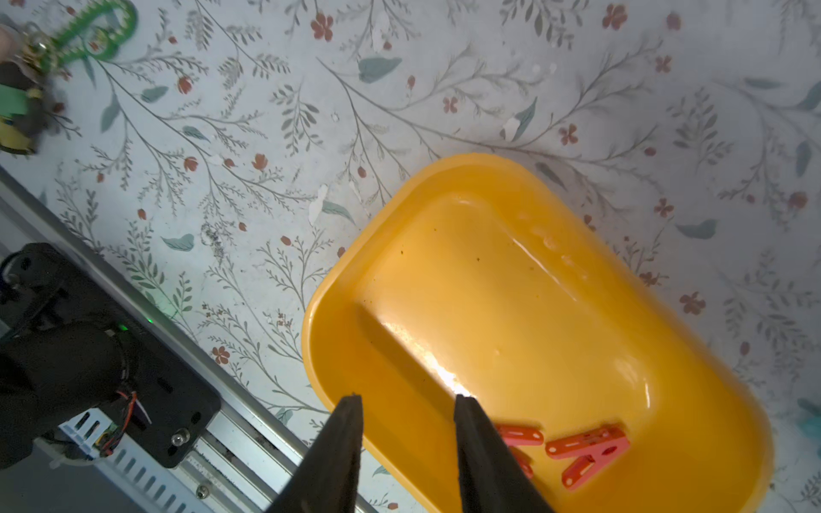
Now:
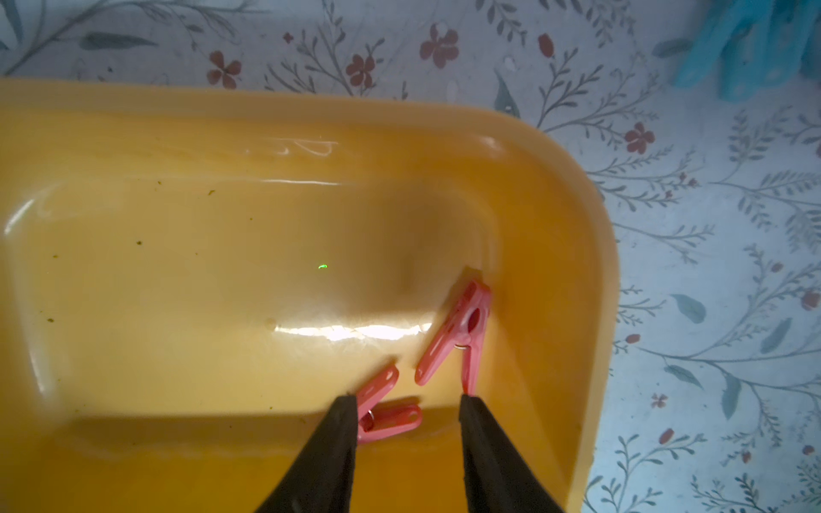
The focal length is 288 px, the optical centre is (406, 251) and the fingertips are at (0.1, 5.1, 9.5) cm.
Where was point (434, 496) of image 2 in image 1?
out of view
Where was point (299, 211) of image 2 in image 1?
[561, 314]
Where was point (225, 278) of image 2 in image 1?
[499, 310]
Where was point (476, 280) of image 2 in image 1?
[623, 431]
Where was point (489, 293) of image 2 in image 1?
[628, 444]
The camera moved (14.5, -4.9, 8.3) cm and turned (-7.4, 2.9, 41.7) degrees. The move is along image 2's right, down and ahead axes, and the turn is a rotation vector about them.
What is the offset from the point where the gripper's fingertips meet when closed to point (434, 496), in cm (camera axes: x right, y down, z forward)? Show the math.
Same point in image 1: out of view, so can't triangulate
Depth ≈ 14.2 cm
Right of the camera ≈ 1.4 cm
Down from the camera ≈ 11.3 cm
From the fingertips = (right, down, depth) - fingertips = (1.4, 11.3, 14.2) - (0.1, 5.1, 9.5) = (1.3, 6.2, 4.7) cm
Would closing now pinch that exact spot? no
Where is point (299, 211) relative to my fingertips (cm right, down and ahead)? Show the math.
Same point in image 1: (561, 314)
Lens distortion: small
With the camera's turn undone = (561, 314) rotated by (7.4, -2.9, -41.7) degrees = (534, 167)
Shift in x = 534 - 299 = 235 px
Pixels from centre = 534 - 406 = 128 px
Depth = (focal length · move right - pixels from centre · move ahead) / shift = (288 · 14.5 - 128 · 8.3) / 235 = (4176 - 1062.4) / 235 = 3113.6 / 235 = 13.2 cm
Right of the camera ≈ -5.0 cm
Down from the camera ≈ -1.7 cm
From the fingertips = (right, down, depth) - fingertips = (-5.0, -1.7, 13.2) - (0.1, 5.1, 9.5) = (-5.1, -6.8, 3.7) cm
Would closing now pinch that exact spot? no
